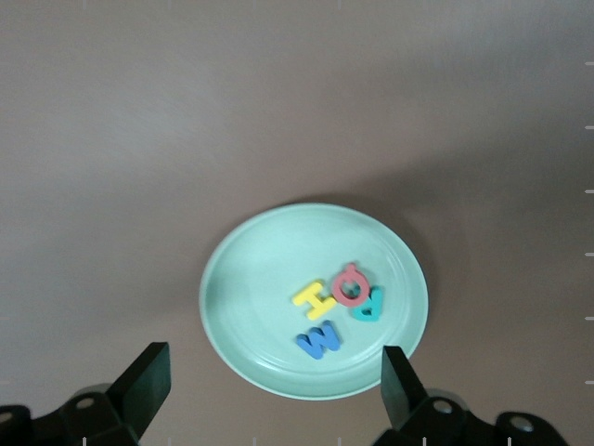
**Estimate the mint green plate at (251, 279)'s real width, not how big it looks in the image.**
about 19.9 centimetres

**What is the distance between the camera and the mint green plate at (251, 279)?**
about 33.6 centimetres

